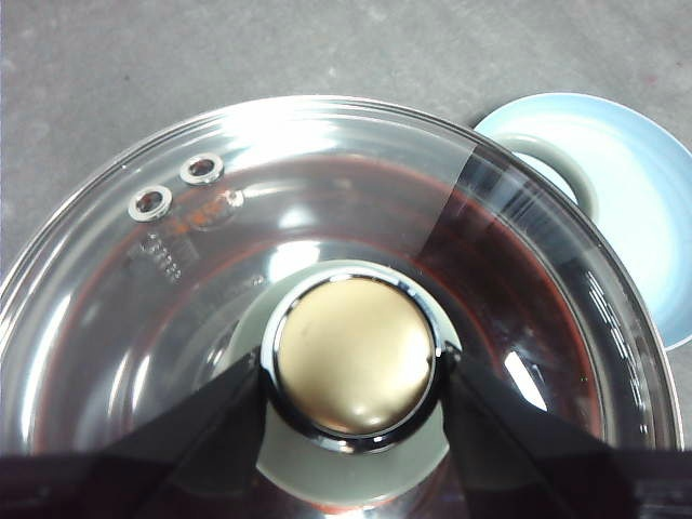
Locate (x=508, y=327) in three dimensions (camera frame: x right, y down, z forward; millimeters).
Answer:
(56, 24, 178)

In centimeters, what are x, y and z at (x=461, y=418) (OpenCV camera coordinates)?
(2.3, 3.4, 10.6)

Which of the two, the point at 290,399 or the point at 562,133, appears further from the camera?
the point at 562,133

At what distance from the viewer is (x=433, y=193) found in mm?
188

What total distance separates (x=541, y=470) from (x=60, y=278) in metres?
0.16

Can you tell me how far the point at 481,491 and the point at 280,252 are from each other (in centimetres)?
11.4

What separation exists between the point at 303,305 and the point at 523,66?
39.2cm

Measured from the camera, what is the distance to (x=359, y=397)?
0.353ft

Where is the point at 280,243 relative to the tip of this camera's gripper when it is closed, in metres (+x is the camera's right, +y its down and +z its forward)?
(-0.028, -0.033, 0.054)

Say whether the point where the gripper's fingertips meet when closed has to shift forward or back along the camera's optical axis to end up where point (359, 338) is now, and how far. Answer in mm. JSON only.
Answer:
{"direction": "back", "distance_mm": 20}

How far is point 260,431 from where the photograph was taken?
0.11m

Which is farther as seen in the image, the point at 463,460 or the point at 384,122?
the point at 384,122

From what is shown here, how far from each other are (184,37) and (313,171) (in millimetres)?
289

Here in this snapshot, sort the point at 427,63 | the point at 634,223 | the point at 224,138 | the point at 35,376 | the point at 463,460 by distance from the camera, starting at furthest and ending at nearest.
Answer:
the point at 427,63
the point at 634,223
the point at 224,138
the point at 35,376
the point at 463,460

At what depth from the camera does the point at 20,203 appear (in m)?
0.34

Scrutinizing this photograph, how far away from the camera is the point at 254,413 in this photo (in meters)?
0.11

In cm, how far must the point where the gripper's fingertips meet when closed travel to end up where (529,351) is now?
7.5

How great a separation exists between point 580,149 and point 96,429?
1.250 ft

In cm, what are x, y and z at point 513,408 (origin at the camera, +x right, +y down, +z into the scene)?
(3.0, 2.8, 9.3)

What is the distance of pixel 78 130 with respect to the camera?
0.36 metres

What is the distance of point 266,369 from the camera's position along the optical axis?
11.6 centimetres

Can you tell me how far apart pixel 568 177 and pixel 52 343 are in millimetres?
230

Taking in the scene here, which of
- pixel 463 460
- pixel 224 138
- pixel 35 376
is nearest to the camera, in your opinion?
pixel 463 460

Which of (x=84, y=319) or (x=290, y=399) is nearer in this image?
(x=290, y=399)

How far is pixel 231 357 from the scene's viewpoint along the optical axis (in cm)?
14.0

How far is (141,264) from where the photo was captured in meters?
0.17

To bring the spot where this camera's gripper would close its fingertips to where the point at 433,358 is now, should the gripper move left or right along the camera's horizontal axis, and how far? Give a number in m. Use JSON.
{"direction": "right", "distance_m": 0.018}
